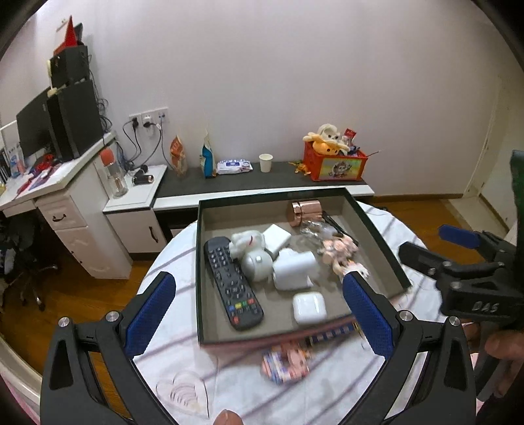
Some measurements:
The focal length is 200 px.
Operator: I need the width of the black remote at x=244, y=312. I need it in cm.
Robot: It's about 4.1 centimeters across.
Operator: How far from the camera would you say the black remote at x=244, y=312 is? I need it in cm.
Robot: Depth: 23.9 centimeters.
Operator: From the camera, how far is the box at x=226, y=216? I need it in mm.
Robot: 360 millimeters from the camera.
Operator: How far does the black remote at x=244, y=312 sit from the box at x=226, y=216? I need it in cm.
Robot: Estimated: 17.7 centimeters.
